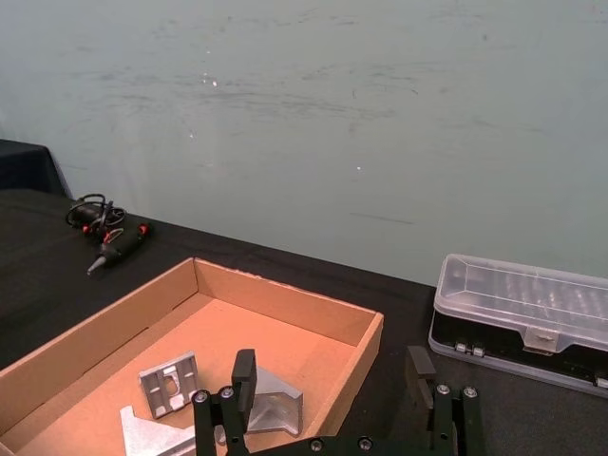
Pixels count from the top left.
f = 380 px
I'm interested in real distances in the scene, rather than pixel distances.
As the crow flies, pixel <335, 161> to pixel <336, 61> is 17.5cm.
The depth at pixel <336, 61> is 63.3cm.
Pixel <374, 285> and pixel <152, 183> are 77.7cm apart.
